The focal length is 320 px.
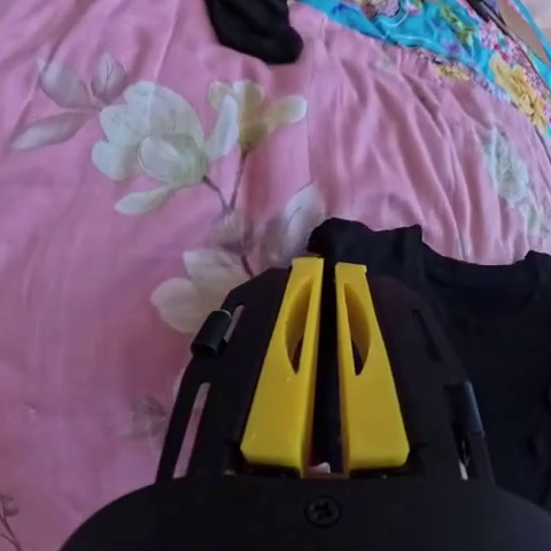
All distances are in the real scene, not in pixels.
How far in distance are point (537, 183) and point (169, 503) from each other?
601mm

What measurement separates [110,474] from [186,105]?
0.264 m

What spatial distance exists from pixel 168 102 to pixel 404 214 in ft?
0.747

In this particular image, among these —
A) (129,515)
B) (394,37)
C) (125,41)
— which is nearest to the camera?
(129,515)

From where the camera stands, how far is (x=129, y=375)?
0.189 meters

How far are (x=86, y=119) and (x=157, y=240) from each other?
10.7 centimetres

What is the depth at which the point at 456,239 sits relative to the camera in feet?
0.983

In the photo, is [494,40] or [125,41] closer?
[125,41]

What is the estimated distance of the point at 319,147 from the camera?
0.860ft

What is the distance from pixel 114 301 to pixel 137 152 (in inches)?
4.10

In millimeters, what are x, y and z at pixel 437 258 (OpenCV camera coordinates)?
(158, -16, 288)

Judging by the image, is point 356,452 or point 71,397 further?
point 71,397

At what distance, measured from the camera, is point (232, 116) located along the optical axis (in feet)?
0.808

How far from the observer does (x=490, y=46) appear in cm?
51.5

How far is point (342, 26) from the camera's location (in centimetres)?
33.5

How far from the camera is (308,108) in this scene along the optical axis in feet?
0.860

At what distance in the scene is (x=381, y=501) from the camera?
0.047 meters

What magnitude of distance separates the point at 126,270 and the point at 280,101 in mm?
185

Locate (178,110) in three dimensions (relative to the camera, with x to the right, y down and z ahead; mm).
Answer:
(-80, -125, 229)

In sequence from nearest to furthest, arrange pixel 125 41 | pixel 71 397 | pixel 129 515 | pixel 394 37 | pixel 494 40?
1. pixel 129 515
2. pixel 71 397
3. pixel 125 41
4. pixel 394 37
5. pixel 494 40

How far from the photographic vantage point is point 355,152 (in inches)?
10.72

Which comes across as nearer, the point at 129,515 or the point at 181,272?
the point at 129,515

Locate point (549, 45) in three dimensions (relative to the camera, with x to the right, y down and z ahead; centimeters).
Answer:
(112.1, -99.3, 81.4)
